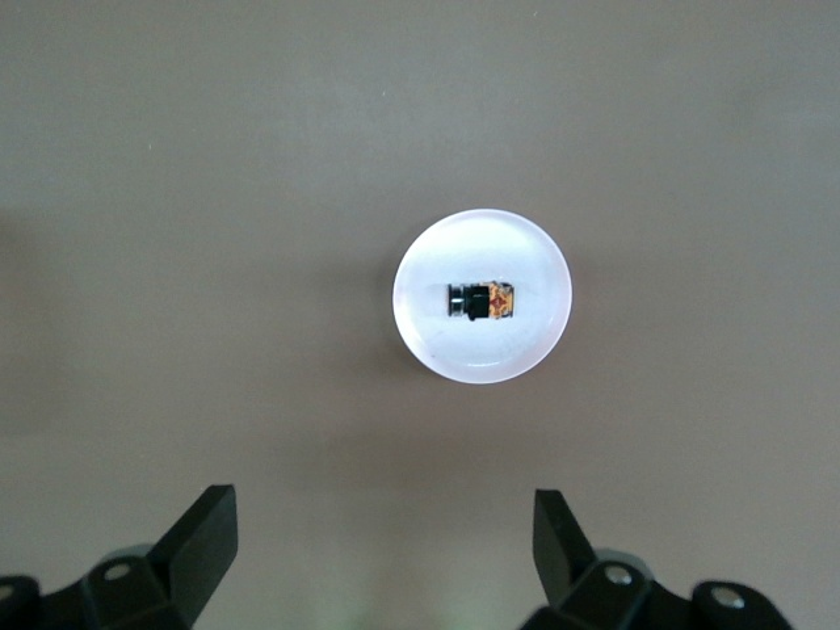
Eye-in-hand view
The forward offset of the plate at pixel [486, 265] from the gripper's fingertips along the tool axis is 38 cm.
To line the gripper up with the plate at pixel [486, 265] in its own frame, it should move 8 cm right and 7 cm up.
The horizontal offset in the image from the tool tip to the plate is 8 cm right.
